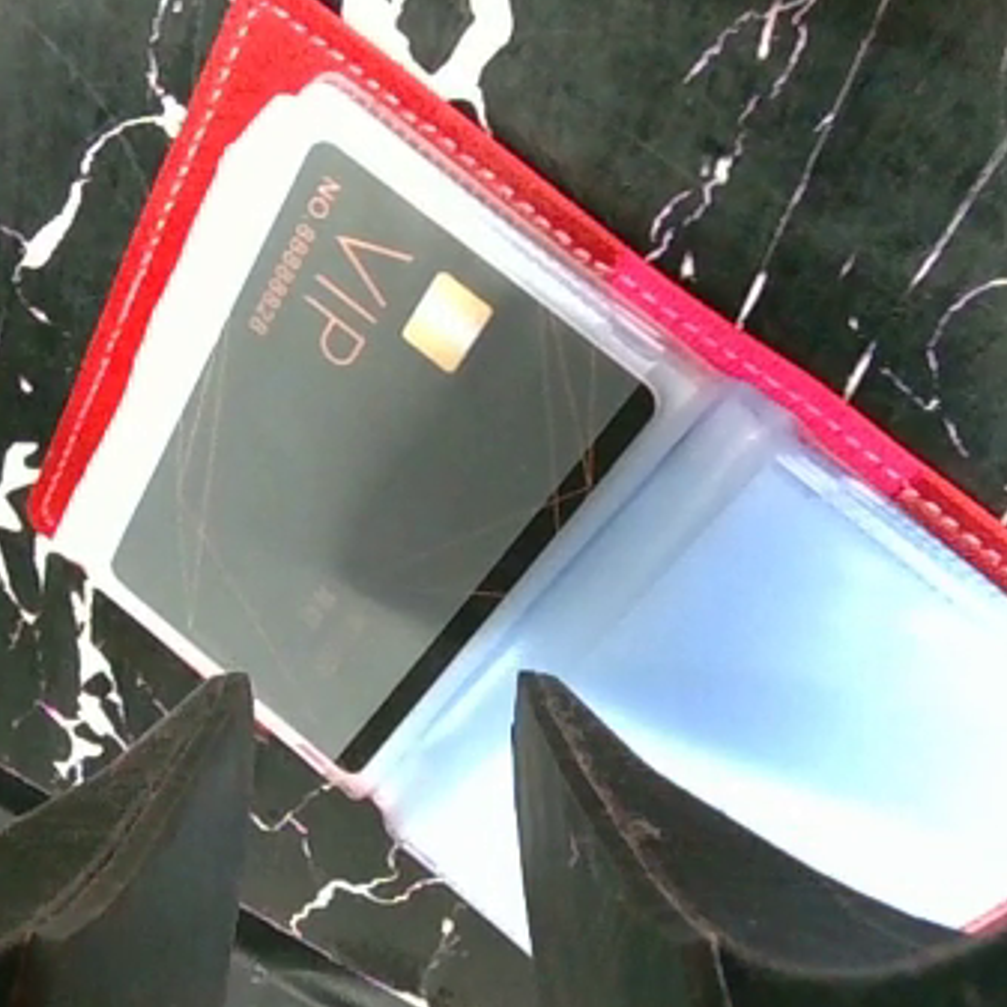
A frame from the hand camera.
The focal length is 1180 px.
| the dark VIP card at <395, 431> width, estimated (centimetres) | 5.3 |
| the card holder at <542, 464> depth (from camera) (centimetres) | 15.0 |
| measured depth of the dark VIP card at <395, 431> (centimetres) | 15.8 |
